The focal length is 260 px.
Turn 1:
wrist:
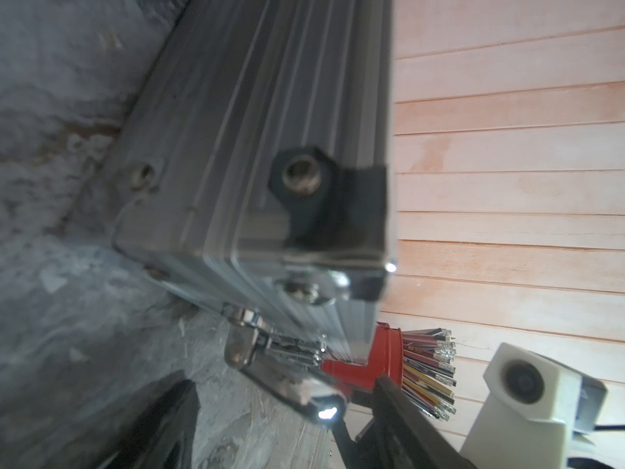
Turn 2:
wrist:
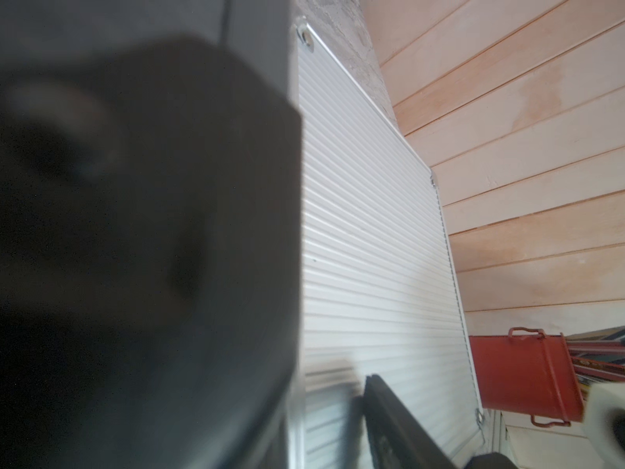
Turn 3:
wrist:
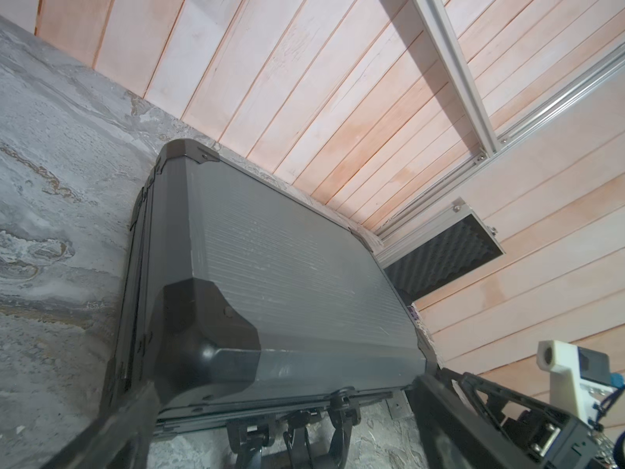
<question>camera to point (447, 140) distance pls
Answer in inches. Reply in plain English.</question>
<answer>Seen from the camera, point (447, 140) lies at a depth of 28.6 in.</answer>
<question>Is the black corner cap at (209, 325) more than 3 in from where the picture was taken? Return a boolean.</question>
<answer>True</answer>
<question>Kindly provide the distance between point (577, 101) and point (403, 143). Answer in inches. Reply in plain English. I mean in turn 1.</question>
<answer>The segment joining point (577, 101) and point (403, 143) has a length of 9.9 in.</answer>
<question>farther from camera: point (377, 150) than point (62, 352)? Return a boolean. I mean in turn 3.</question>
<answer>True</answer>
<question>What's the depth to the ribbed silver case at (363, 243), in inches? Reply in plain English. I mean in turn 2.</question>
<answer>The ribbed silver case at (363, 243) sits 4.8 in from the camera.</answer>
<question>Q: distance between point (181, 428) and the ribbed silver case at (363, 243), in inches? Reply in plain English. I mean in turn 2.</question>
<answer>Point (181, 428) and the ribbed silver case at (363, 243) are 3.6 in apart.</answer>
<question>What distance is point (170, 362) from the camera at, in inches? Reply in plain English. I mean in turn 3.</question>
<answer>From where the picture was taken, point (170, 362) is about 4.6 in away.</answer>
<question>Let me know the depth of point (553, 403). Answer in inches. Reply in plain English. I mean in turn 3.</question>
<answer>Point (553, 403) sits 11.5 in from the camera.</answer>
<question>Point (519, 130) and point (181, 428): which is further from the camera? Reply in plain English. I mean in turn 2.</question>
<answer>Out of point (519, 130) and point (181, 428), the one further from the camera is point (519, 130).</answer>
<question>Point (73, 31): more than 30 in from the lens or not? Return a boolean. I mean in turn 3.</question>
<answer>False</answer>
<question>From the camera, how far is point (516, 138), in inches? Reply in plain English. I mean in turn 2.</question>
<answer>Relative to the camera, point (516, 138) sits at a depth of 16.7 in.</answer>
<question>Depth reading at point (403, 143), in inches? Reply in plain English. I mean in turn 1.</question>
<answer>The camera is separated from point (403, 143) by 20.2 in.</answer>
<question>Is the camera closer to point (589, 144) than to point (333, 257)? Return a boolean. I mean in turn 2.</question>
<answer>False</answer>
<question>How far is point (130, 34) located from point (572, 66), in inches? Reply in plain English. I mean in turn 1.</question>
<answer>The distance from point (130, 34) to point (572, 66) is 24.8 in.</answer>
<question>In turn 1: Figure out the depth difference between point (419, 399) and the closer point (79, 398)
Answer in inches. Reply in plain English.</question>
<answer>The depth of point (419, 399) exceeds that of point (79, 398) by 12.4 in.</answer>
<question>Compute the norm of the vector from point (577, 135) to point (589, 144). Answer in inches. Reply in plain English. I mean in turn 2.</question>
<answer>The straight-line distance between point (577, 135) and point (589, 144) is 0.7 in.</answer>
